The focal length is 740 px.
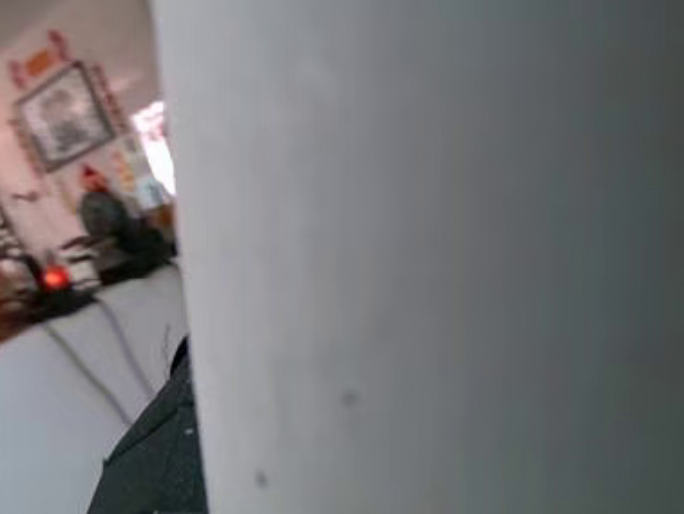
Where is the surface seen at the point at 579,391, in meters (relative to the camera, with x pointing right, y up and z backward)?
(0.017, -0.010, -0.055)

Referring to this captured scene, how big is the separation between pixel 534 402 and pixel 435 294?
0.011m

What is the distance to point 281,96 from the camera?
53 mm

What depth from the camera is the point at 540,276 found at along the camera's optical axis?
2.04 inches

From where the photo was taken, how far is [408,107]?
50 millimetres

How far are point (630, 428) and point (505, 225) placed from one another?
18mm

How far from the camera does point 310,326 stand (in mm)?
57

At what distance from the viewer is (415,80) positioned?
4.9 cm

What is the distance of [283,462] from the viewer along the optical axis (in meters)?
0.062

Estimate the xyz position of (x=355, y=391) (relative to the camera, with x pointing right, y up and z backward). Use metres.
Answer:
(0.001, -0.010, -0.057)

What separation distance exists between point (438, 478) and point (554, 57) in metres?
0.032

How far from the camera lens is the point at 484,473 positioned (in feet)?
0.186

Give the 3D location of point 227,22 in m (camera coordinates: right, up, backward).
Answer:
(-0.008, 0.017, -0.054)

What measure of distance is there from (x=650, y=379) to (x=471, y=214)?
0.018 meters

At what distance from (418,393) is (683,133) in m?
0.026

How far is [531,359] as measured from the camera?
54 mm

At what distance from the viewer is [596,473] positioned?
2.23 inches
